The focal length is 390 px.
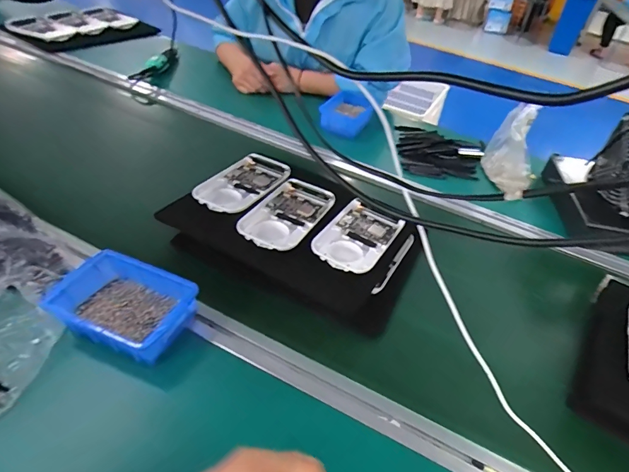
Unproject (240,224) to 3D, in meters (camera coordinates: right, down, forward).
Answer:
(-0.105, -0.017, 0.580)

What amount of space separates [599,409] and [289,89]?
3.306 ft

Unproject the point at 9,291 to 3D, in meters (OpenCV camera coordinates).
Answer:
(-0.369, 0.067, 0.521)

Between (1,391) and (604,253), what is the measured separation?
0.867 meters

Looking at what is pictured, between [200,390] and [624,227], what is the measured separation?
0.707 m

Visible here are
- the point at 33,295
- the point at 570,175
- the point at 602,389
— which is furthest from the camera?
the point at 570,175

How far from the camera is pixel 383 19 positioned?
0.966m

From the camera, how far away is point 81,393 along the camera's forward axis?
45.4cm

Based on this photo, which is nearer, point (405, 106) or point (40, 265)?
point (40, 265)

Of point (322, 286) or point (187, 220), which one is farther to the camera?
point (187, 220)

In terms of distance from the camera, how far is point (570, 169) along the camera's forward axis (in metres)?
0.760

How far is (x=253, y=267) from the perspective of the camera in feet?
1.830

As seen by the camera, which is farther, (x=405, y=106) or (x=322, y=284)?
(x=405, y=106)

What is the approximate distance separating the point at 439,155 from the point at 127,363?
0.710m

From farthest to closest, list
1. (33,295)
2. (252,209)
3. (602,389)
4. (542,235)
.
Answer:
(542,235)
(252,209)
(33,295)
(602,389)

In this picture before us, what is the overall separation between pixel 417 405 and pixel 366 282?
17.3 centimetres

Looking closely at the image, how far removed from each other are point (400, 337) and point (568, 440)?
0.231m

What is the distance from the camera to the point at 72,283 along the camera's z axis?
51.0 cm

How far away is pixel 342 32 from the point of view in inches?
38.57

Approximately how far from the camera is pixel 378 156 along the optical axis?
1003 mm

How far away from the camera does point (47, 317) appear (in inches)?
19.77

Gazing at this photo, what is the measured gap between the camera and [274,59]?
1067mm

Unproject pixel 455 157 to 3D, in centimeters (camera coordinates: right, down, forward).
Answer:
(32.9, -18.2, 87.6)
